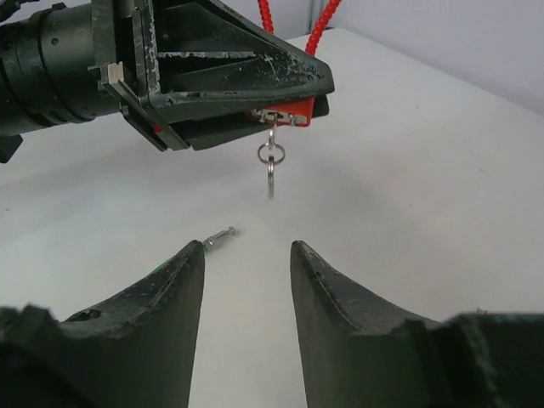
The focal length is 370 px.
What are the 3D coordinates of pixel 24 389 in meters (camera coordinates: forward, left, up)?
(0.039, 0.028, -0.021)

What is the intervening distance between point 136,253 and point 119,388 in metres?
0.286

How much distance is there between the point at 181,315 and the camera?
10.6cm

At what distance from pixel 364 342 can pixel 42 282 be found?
325 millimetres

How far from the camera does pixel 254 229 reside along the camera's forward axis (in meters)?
0.352

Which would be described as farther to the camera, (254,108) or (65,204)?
(65,204)

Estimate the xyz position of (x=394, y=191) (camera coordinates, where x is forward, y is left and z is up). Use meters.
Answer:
(0.398, -0.130, 0.013)

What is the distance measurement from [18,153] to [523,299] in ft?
1.803

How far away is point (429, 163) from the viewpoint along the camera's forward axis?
0.436 meters

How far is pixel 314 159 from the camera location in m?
0.436

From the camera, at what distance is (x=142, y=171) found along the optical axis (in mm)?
411

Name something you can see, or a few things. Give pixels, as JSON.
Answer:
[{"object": "key ring", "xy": [271, 146]}]

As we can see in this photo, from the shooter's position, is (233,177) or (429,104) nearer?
(233,177)

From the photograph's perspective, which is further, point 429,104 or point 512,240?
point 429,104

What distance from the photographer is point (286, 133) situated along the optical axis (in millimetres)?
472

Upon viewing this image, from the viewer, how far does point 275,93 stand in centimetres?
16.6

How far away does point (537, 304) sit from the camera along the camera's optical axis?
0.305 m

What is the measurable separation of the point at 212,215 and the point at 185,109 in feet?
0.692
